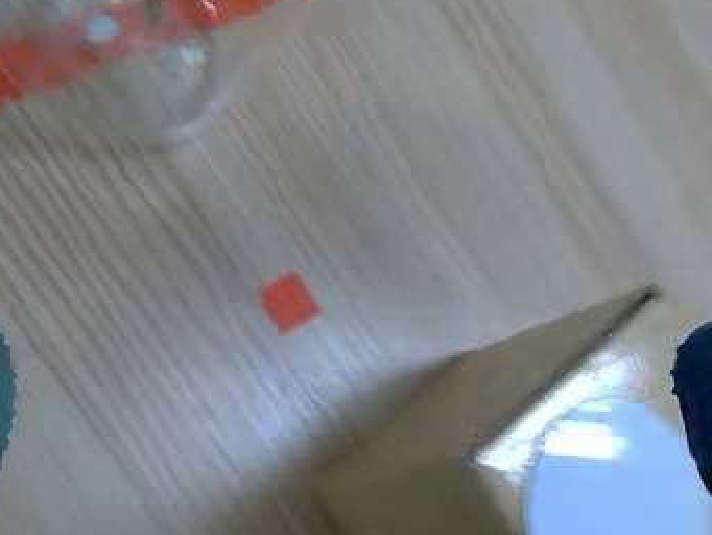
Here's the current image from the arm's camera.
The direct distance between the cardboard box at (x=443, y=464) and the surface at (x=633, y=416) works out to 57mm.
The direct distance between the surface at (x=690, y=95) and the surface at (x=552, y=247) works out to 151mm.
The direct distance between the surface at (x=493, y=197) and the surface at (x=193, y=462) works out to 174mm.
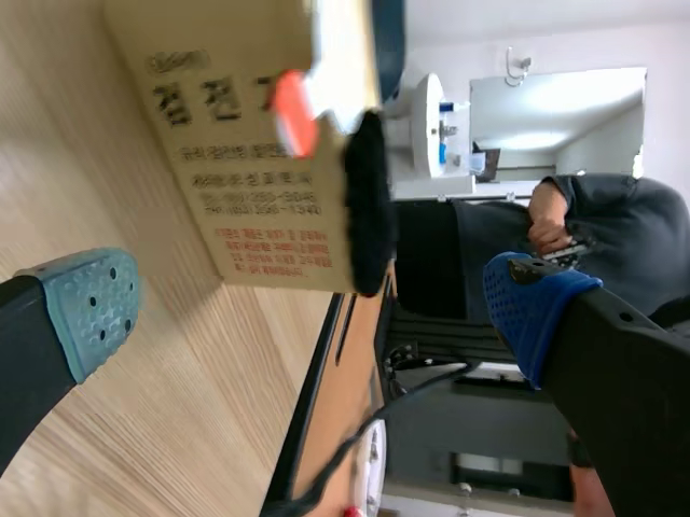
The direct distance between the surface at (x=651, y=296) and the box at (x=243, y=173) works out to 1056mm.
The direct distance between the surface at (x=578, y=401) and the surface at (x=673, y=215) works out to 1141mm.
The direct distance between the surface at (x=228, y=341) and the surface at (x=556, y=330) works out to 259mm.
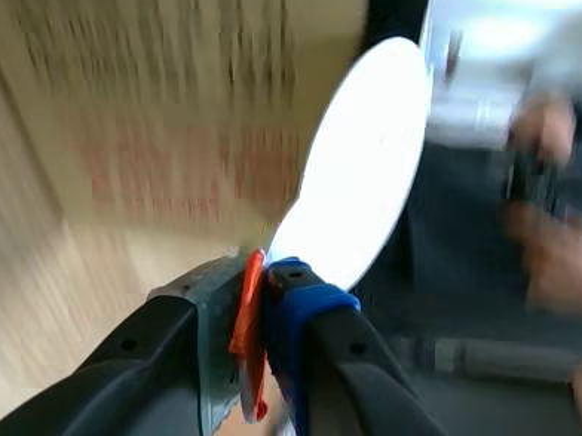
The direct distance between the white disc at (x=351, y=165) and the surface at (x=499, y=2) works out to 2690mm.
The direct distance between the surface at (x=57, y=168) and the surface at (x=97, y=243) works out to 49mm.
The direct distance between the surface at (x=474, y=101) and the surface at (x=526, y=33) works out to 353mm.
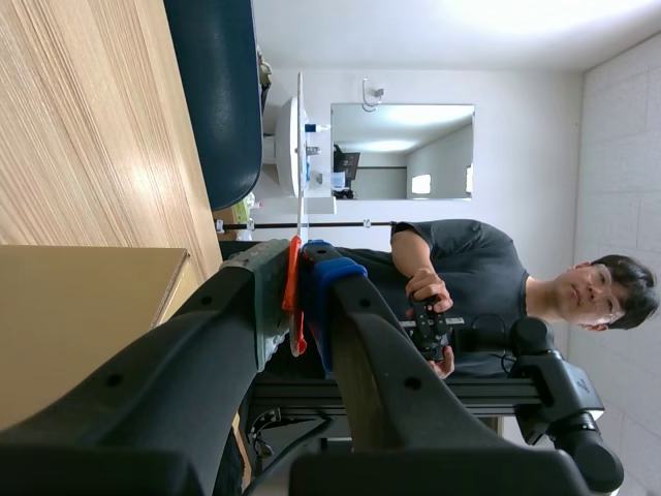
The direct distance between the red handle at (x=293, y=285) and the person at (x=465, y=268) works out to 1018mm.
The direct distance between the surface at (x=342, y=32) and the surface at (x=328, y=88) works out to 485mm.
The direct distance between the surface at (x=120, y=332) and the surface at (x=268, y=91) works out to 2628mm.
